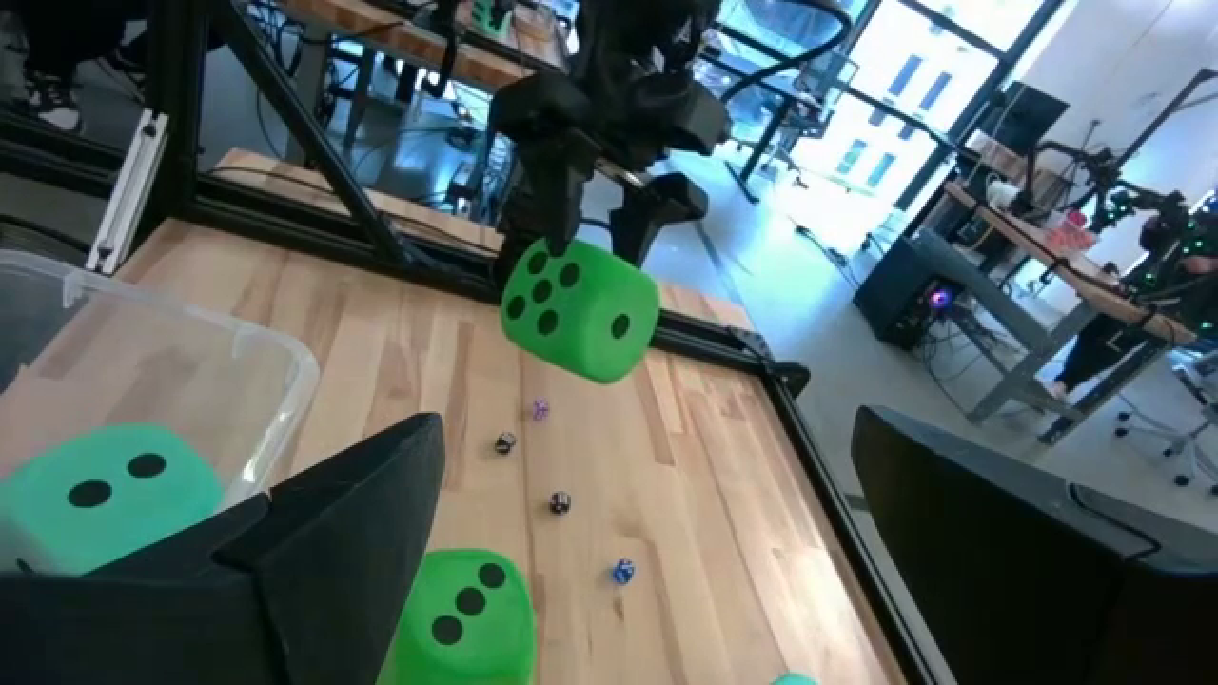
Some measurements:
Query: I need the width of the bright green die at (581, 301).
1) 0.234 meters 2) 0.101 meters 3) 0.154 meters 4) 0.066 meters
Result: 2
